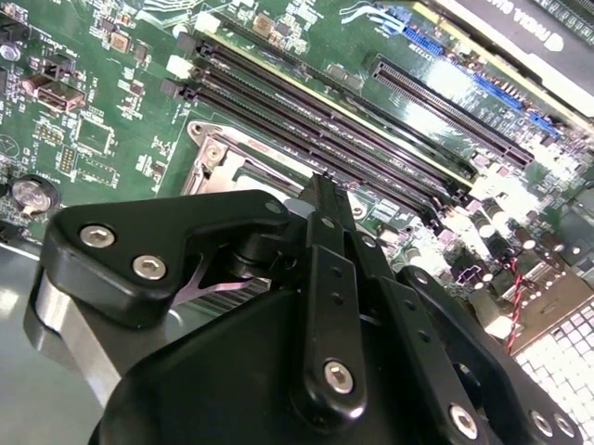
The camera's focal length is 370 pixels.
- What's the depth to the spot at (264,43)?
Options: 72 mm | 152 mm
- 152 mm
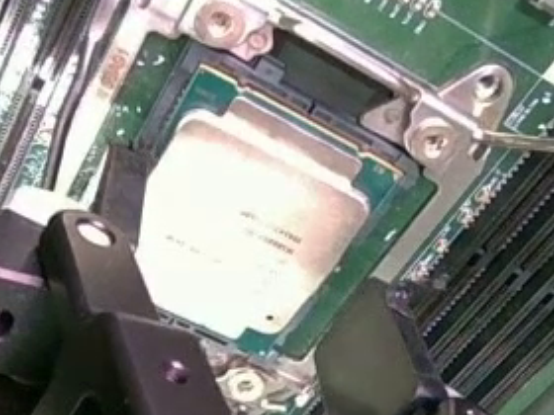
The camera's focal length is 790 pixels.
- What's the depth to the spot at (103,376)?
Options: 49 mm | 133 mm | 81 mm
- 81 mm
